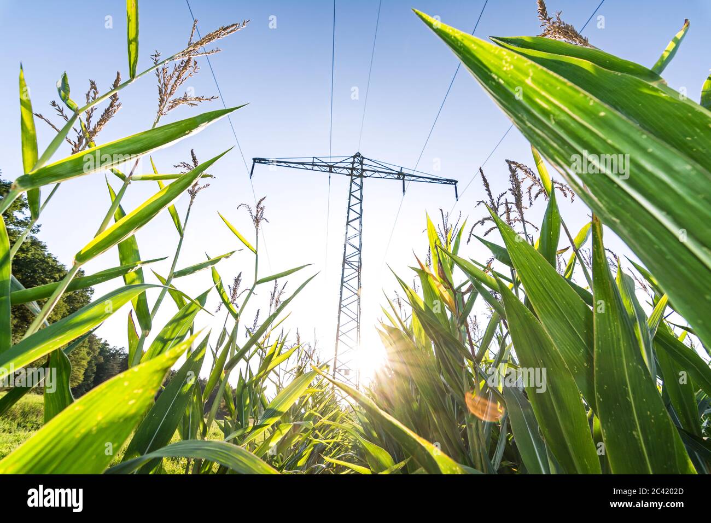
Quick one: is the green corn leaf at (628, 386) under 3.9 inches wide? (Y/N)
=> Y
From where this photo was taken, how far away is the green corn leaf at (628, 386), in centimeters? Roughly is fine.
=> In this image, the depth of the green corn leaf at (628, 386) is roughly 53 centimeters.
